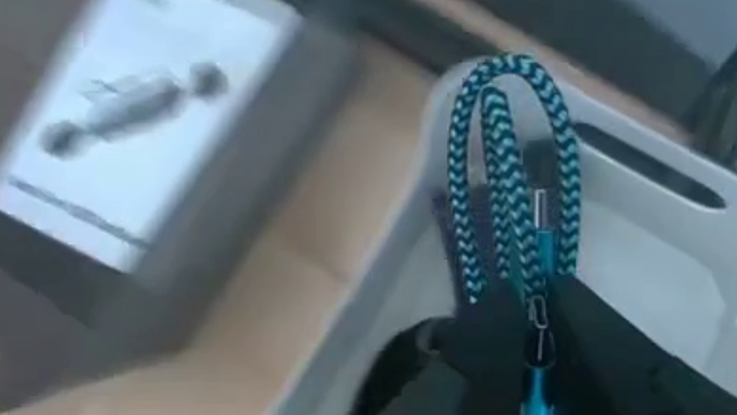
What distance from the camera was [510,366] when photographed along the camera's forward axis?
7.2 centimetres

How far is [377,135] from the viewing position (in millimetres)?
281

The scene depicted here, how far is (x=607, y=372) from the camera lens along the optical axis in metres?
0.067

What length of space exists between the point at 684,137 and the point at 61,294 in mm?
275

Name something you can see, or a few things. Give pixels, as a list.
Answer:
- looped blue braided cable (518, 165)

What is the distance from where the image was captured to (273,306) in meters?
0.274

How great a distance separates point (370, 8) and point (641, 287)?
6.52 inches

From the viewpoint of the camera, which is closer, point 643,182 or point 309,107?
point 643,182

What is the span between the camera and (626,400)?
0.199 feet

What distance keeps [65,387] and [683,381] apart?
0.655ft

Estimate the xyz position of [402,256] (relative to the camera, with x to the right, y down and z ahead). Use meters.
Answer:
(0.015, 0.020, 0.255)

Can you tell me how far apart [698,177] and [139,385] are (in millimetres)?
240

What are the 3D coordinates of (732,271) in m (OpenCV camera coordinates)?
(0.139, 0.025, 0.217)

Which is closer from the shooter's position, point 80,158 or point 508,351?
point 508,351

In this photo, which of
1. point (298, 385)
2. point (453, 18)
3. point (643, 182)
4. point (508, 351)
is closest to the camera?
point (508, 351)

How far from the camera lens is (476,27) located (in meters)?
0.265

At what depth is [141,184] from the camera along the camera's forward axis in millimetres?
256

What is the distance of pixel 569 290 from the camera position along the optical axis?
0.094m
